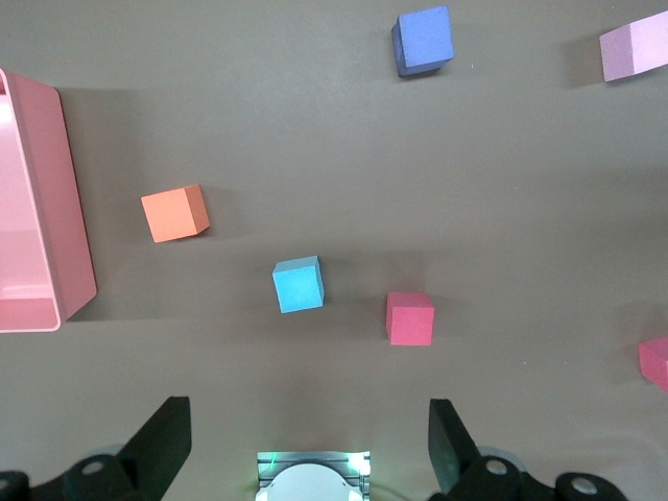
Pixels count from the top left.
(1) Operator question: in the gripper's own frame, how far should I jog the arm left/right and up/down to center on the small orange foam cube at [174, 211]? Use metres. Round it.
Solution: The sideways and vertical offset from the gripper's axis to the small orange foam cube at [174, 211] is 0.20 m left and 0.09 m up.
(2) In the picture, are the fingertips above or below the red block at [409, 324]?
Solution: The fingertips appear below the red block at [409, 324] in the picture.
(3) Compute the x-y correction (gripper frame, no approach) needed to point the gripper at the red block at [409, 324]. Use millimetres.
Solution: Aligning the claw with the red block at [409, 324] in the gripper's own frame takes 111 mm right and 70 mm down.
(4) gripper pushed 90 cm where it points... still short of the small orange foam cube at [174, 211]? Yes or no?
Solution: No.
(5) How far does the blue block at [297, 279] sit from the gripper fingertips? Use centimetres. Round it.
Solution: Straight-line range from the fingertips to the blue block at [297, 279]: 39 cm.
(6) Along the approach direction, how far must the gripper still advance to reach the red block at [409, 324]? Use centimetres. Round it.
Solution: The approach-axis offset between the TCP and the red block at [409, 324] is 40 cm.
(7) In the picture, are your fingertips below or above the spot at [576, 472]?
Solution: The fingertips appear above the spot at [576, 472] in the picture.
